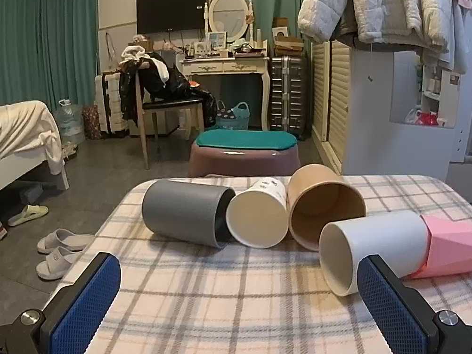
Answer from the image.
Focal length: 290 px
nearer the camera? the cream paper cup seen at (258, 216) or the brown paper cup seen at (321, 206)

cream paper cup

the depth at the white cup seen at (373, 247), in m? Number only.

0.226

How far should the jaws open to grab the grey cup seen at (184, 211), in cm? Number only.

6.8

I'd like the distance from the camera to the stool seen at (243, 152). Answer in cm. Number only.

81.0

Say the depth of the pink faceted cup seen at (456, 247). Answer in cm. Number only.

22.6

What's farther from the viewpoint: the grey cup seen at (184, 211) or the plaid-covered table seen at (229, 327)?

grey cup

